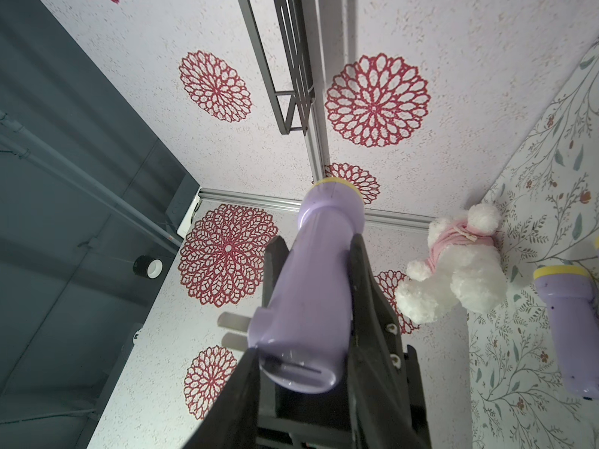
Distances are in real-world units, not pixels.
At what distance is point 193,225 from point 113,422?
59.4cm

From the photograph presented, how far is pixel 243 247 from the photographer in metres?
0.90

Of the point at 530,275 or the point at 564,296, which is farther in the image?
the point at 530,275

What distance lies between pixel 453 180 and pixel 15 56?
2.99 metres

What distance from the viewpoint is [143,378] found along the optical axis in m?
0.77

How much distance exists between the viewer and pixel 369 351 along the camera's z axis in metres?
0.10

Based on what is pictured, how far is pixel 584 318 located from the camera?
0.26 meters

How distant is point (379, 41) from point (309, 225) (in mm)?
412

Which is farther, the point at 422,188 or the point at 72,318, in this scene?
the point at 72,318

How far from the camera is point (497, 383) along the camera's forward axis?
440 mm

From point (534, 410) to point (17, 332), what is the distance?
10.669ft

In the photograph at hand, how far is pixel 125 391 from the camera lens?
76.1 cm

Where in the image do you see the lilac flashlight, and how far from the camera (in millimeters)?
[316, 272], 111 millimeters

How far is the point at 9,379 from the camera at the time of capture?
6.937 ft

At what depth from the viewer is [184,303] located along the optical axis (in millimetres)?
850

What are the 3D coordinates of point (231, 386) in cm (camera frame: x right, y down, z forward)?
(-2.0, 4.4, 7.4)

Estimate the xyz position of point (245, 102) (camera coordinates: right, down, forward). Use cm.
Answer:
(-12.8, -26.9, 59.1)

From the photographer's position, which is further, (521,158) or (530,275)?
(521,158)
